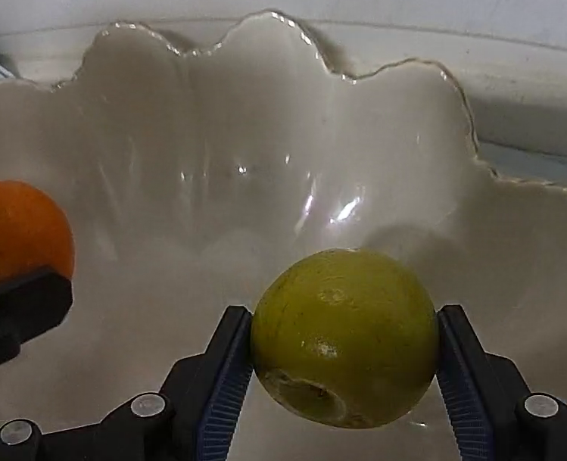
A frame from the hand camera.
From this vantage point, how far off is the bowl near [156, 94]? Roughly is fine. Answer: ~17 centimeters.
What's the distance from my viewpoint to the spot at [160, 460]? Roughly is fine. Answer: ~7 centimeters.
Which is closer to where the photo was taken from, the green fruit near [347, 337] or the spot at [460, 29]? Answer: The green fruit near [347, 337].
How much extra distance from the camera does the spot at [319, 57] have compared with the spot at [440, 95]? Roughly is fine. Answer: ~2 centimeters.
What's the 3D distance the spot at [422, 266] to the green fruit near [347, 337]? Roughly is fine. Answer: ~6 centimeters.
